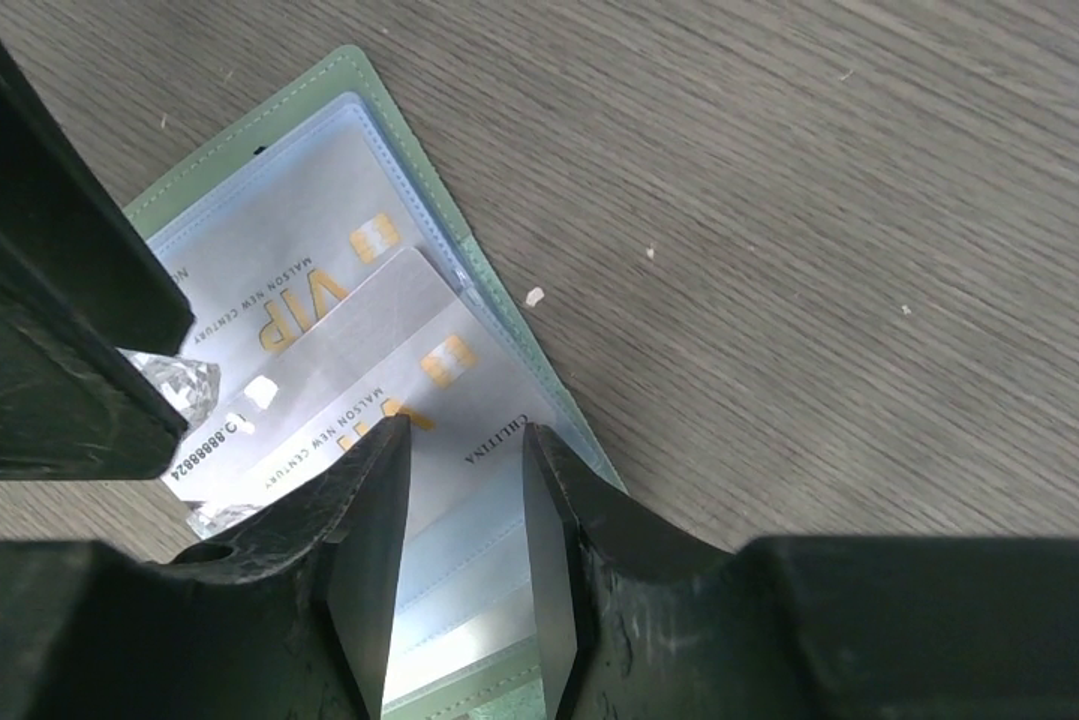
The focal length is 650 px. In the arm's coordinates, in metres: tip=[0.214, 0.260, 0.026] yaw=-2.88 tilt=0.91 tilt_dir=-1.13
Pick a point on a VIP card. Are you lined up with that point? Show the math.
VIP card: pixel (271, 248)
Going straight down, the gripper lands at: (468, 432)
Error right in the picture ≈ -0.050 m
Error up in the picture ≈ 0.045 m
Picture right, in the arm's axes = (cos(yaw), sin(yaw)) = (cos(-2.88), sin(-2.88)) = (-0.966, -0.259)
Picture up, in the arm's axes = (-sin(yaw), cos(yaw)) = (0.259, -0.966)
Move = error right × picture right + error up × picture up = -0.050 × (-0.966, -0.259) + 0.045 × (0.259, -0.966) = (0.060, -0.031) m
New position = tip + move = (0.214, 0.260) + (0.060, -0.031) = (0.274, 0.229) m
Length of the move = √(0.060² + (-0.031)²) = 0.068 m
Lined up (within 0.02 m)? 0.068 ≥ 0.02, so no
